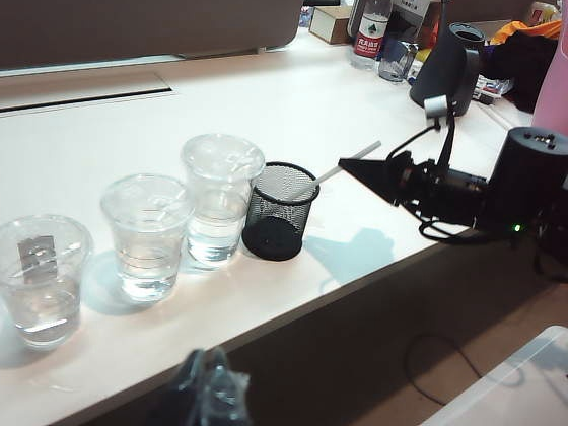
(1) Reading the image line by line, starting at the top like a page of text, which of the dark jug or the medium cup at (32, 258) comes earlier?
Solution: the dark jug
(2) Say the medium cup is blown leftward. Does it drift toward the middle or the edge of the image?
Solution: the edge
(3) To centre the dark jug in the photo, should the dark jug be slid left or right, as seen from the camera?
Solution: left
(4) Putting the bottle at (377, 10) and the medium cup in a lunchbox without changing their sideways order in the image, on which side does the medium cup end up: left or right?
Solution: left
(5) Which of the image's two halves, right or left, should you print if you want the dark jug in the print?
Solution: right
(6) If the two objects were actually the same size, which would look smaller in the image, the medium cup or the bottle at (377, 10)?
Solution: the bottle
